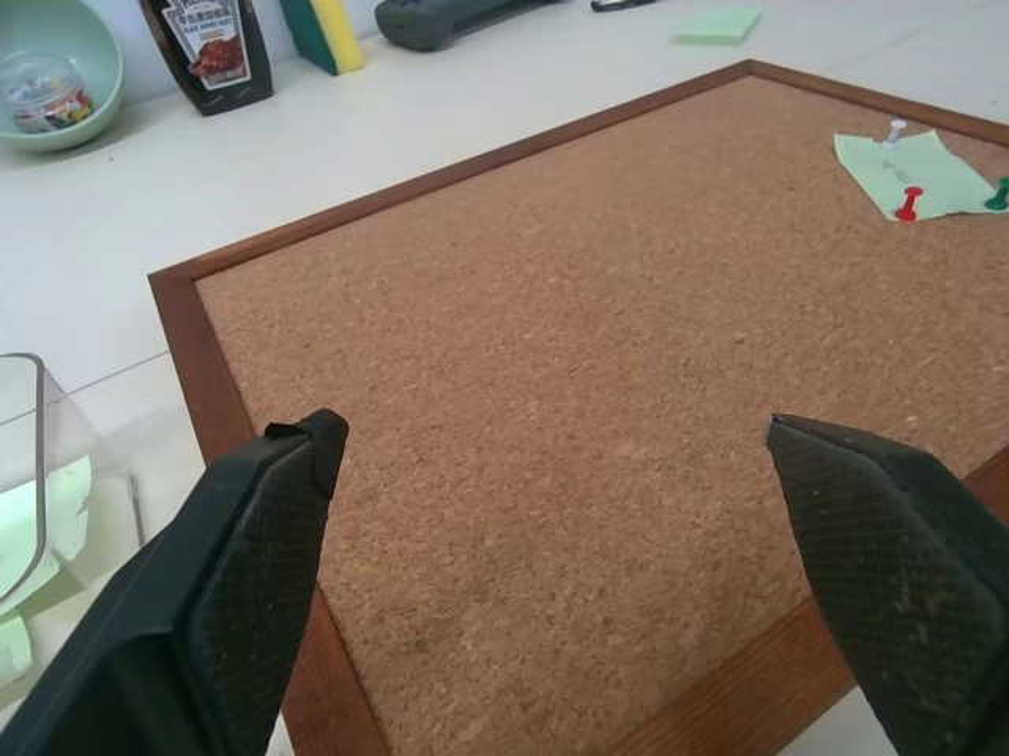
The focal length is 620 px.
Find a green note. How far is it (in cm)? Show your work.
Position in the image: (719, 24)
Opposite edges: (683, 25), (754, 25)
Size in the image = 754 - 683 = 71 px
Actual size ≈ 5.7 cm
Distance from the camera = focal length · actual size / size in the image = 620 · 5.7 / 71 = 49.8 cm
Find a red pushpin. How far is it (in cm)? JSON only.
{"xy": [905, 213], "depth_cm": 25.8}
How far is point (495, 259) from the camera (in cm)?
27.2
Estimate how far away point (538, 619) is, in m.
0.150
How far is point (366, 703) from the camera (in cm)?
14.0
